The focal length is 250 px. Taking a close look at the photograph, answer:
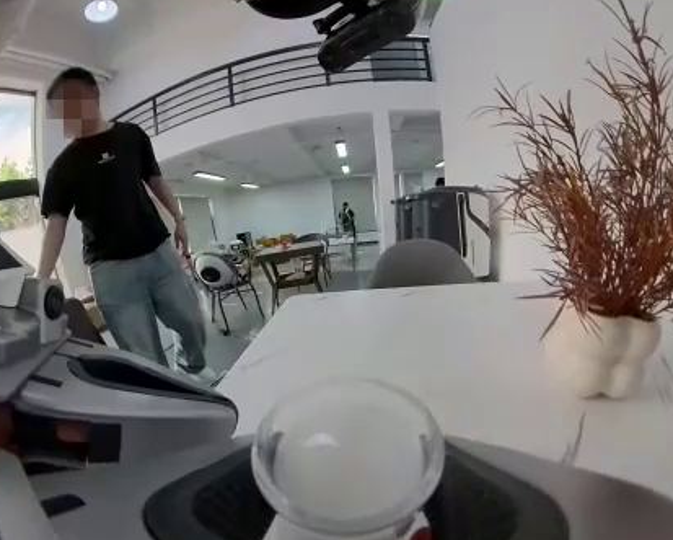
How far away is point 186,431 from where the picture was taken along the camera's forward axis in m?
0.09

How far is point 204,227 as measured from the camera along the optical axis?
515.3cm

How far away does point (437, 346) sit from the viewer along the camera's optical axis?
26.4 centimetres

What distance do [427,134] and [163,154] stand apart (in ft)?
15.05

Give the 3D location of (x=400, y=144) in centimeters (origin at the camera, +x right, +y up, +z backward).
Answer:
(119.2, 245.8, -455.5)

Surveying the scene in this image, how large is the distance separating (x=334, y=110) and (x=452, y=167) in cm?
184.9

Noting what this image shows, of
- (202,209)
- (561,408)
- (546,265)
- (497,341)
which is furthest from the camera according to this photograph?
(202,209)

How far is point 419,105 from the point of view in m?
3.30

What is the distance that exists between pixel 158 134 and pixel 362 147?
3.69m

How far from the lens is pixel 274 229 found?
5258 mm

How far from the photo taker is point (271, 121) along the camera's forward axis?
3478mm

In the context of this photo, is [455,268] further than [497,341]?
Yes

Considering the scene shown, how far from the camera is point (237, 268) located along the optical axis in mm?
2193

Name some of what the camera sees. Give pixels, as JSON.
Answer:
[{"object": "person", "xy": [119, 217]}, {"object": "white vase", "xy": [603, 351]}]

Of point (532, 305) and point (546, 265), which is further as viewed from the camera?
point (546, 265)

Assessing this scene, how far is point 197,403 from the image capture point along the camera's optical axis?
0.10 metres

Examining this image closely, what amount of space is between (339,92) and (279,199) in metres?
2.43

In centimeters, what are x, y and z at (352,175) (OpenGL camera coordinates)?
(31.7, 191.7, -492.9)
